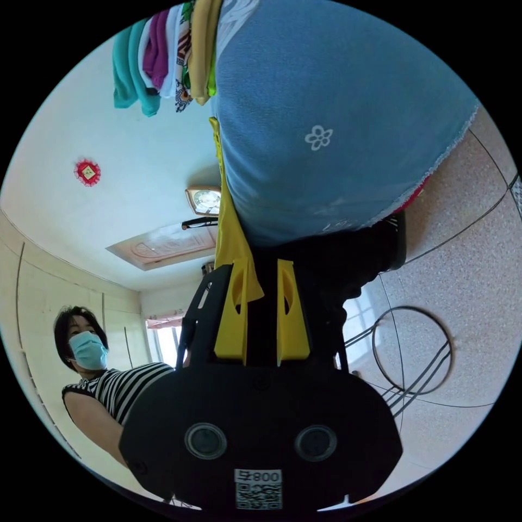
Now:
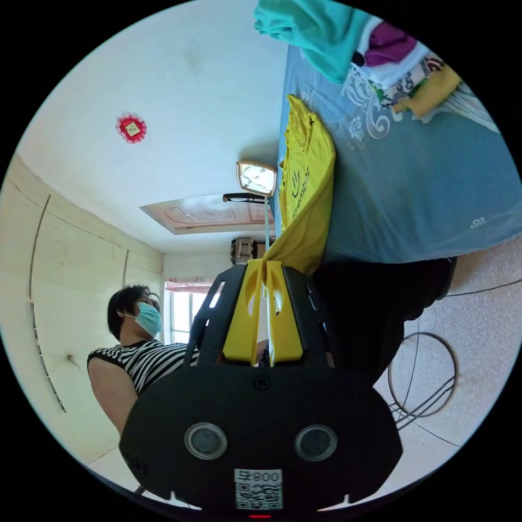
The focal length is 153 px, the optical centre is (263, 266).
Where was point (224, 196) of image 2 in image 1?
[183, 224]
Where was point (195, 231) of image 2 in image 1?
[164, 264]
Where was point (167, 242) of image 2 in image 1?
[139, 279]
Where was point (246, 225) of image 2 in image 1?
[211, 250]
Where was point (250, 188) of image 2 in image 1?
[204, 212]
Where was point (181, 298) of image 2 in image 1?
[165, 334]
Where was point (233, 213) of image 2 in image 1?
[196, 240]
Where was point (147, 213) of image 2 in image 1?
[114, 253]
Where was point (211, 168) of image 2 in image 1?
[165, 200]
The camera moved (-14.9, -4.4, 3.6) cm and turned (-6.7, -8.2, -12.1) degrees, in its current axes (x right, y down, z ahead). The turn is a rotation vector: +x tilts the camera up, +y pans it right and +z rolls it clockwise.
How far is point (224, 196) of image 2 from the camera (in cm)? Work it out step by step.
Match in image 1: (183, 224)
Lens distortion: too large to triangulate
Depth by eye ≈ 206.3 cm
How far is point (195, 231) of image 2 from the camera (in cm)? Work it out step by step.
Match in image 1: (164, 264)
Lens distortion: too large to triangulate
Depth by eye ≈ 326.7 cm
